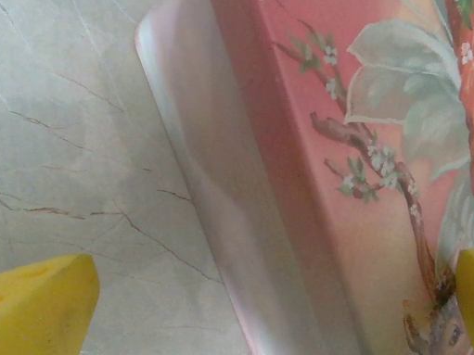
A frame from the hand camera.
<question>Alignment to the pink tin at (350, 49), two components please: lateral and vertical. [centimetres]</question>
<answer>1.5 to the right, 5.6 up</answer>
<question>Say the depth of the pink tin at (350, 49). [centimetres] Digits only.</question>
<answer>7.2</answer>
